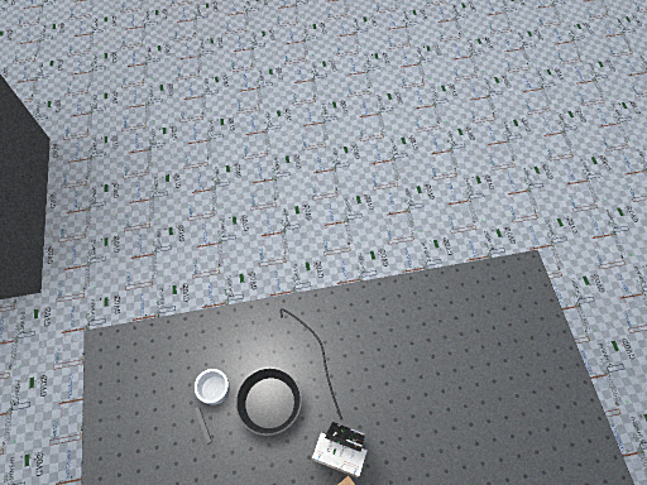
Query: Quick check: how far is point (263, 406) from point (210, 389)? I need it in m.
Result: 0.11
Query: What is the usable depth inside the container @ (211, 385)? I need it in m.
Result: 0.03
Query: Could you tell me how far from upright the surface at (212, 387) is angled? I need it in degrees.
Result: 89
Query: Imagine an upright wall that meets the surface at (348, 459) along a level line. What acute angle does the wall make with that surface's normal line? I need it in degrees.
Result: 0
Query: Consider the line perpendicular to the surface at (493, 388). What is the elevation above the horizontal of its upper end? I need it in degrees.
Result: 90
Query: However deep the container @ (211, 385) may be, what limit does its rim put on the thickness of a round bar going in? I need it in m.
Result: 0.06
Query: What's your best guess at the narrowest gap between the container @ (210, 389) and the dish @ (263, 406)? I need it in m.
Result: 0.02
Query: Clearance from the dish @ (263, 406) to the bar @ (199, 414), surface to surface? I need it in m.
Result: 0.07
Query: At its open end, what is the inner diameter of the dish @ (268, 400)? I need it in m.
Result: 0.12
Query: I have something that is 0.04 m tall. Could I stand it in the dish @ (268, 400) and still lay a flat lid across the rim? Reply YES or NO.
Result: NO.
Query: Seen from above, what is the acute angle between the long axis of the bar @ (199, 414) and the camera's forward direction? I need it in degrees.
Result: 25
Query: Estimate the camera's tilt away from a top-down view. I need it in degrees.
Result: 27
